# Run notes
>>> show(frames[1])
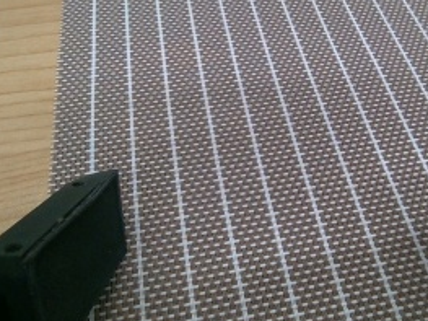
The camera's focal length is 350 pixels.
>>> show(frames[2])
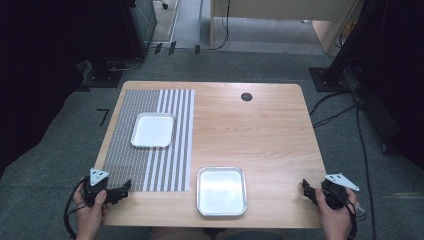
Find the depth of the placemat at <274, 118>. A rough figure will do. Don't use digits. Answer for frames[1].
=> twelve centimetres
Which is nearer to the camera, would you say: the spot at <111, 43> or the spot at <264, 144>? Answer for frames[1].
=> the spot at <264, 144>
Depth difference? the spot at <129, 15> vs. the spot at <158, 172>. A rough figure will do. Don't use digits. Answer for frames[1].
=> four centimetres
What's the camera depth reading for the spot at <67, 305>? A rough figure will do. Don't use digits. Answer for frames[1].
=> seven centimetres
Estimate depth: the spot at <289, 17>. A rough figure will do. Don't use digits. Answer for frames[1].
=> fourteen centimetres
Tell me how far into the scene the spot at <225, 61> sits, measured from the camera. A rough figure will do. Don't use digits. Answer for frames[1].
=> thirteen centimetres
